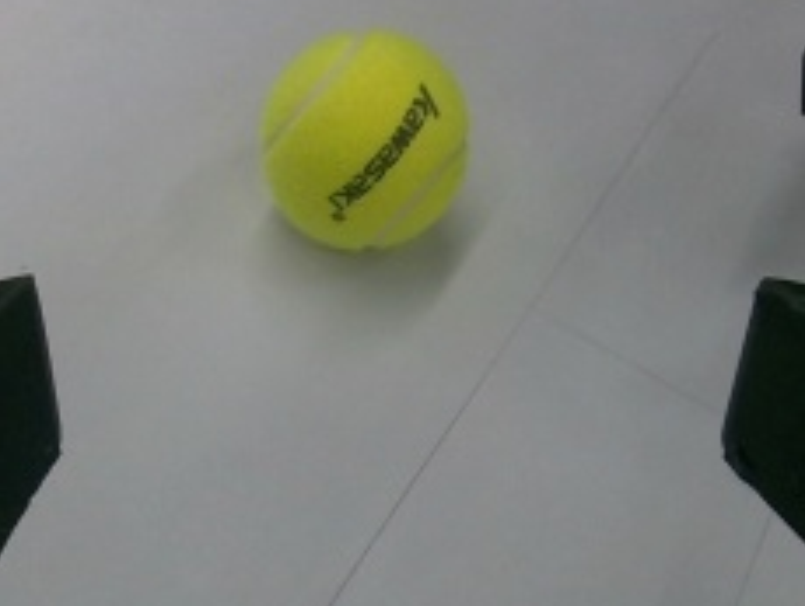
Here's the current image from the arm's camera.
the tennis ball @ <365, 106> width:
61 millimeters
